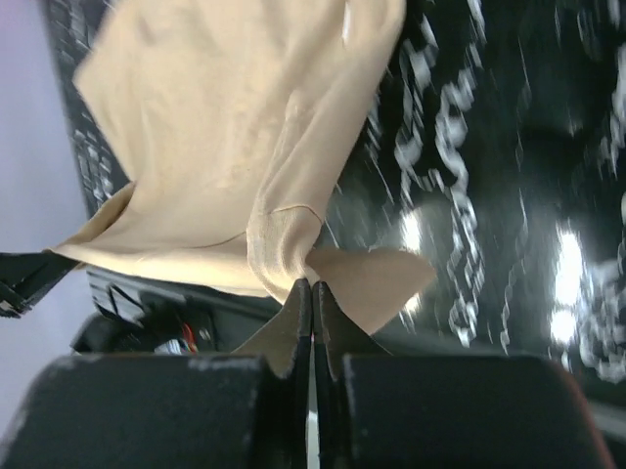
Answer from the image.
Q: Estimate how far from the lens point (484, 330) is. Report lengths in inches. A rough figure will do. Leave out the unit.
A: 14
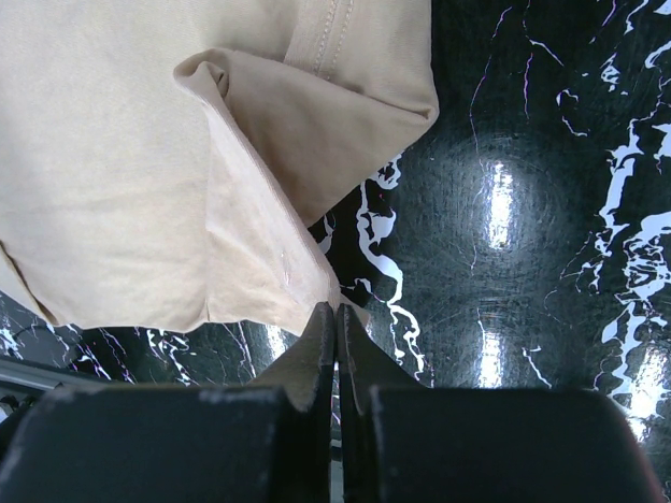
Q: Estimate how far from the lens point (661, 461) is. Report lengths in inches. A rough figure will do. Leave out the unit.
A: 10
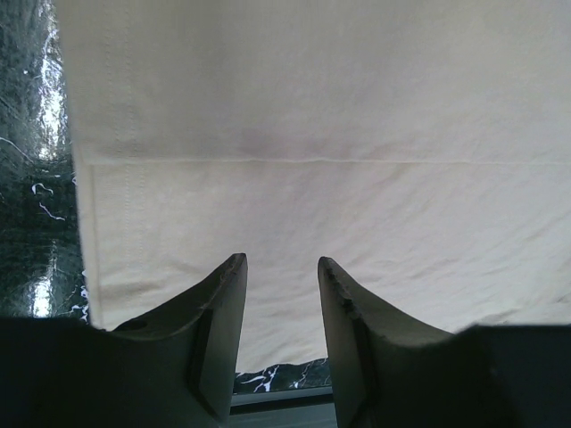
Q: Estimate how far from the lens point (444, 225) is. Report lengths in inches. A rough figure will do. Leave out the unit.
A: 11
